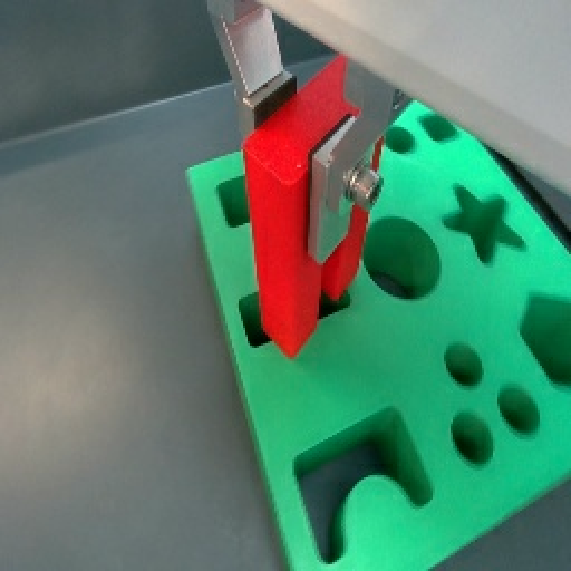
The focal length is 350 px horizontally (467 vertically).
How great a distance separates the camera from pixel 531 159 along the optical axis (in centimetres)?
6.2

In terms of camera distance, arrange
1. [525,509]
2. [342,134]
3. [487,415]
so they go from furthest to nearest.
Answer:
[525,509] → [487,415] → [342,134]

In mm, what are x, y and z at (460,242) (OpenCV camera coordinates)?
(124, -22, 236)

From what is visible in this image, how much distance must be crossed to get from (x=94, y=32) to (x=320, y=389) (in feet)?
1.038

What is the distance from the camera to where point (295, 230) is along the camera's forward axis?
135 mm

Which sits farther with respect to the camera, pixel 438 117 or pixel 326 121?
pixel 438 117

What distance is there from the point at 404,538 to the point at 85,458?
18.7 centimetres

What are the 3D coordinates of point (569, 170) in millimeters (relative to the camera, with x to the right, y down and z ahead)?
(50, -15, 60)

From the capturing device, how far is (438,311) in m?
0.212

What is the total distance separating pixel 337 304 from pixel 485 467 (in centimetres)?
10.7

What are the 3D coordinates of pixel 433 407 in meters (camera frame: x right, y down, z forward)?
(0.083, 0.049, 0.186)

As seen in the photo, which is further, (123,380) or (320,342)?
(123,380)

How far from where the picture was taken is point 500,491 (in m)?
0.169

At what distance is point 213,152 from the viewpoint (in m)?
0.340

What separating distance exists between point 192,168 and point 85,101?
17.3 cm

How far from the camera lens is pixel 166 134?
350mm

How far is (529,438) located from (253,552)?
6.17 inches

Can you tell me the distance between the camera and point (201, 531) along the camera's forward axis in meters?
0.201

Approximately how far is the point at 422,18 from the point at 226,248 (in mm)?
175

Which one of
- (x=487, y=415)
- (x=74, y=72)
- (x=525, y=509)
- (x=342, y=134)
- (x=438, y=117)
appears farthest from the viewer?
(x=74, y=72)

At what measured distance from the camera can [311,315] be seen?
188 mm

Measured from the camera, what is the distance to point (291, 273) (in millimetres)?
151

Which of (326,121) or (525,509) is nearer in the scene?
(326,121)
